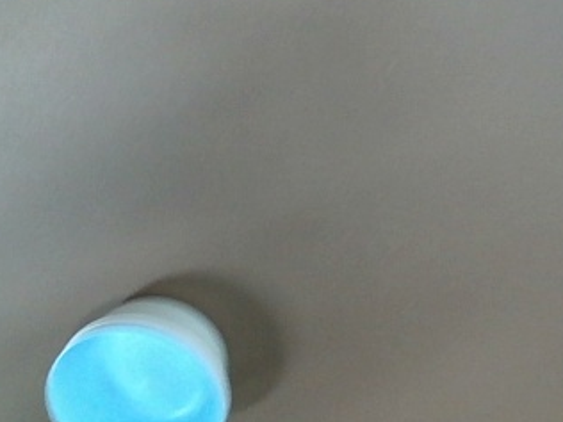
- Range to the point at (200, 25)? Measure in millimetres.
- 414 mm
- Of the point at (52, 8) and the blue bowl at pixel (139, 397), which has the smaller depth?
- The point at (52, 8)
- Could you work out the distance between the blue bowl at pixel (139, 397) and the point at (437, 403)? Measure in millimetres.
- 214 mm
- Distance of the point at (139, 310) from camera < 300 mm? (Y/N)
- N
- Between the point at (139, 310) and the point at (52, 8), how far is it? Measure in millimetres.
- 201 mm
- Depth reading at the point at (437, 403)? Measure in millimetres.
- 500 mm
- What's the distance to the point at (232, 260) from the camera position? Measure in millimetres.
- 478 mm
